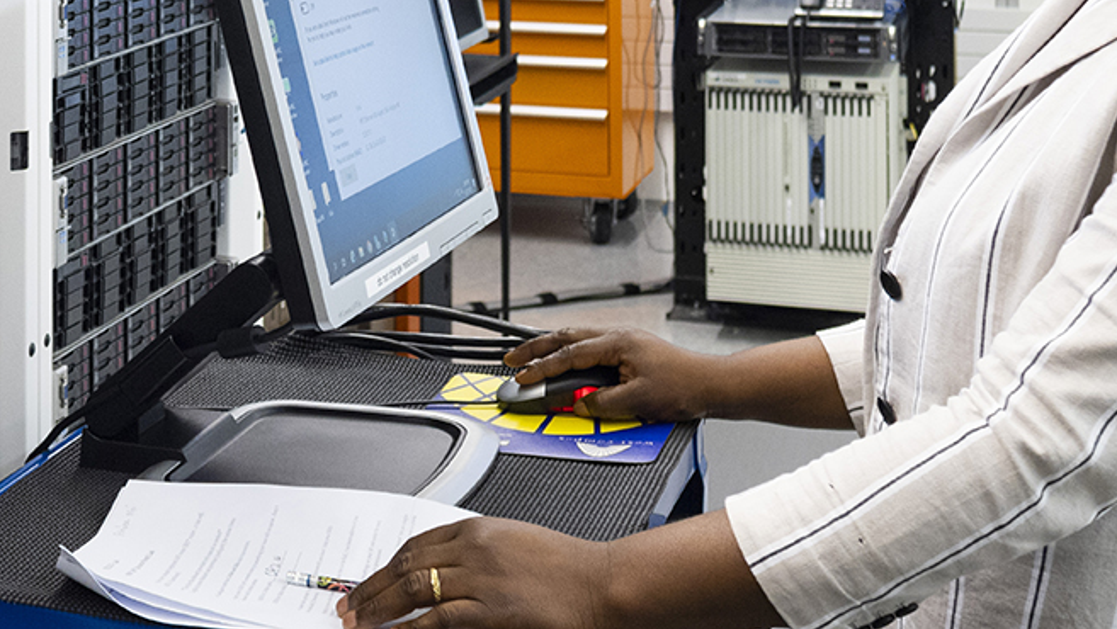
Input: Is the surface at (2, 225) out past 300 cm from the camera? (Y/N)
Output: N
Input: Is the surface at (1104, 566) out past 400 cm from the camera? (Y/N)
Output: N
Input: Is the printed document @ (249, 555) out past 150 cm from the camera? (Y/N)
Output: Y
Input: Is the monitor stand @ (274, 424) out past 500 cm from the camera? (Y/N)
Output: N
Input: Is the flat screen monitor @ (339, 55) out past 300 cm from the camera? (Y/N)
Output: N
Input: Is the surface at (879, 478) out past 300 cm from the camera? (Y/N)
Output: N
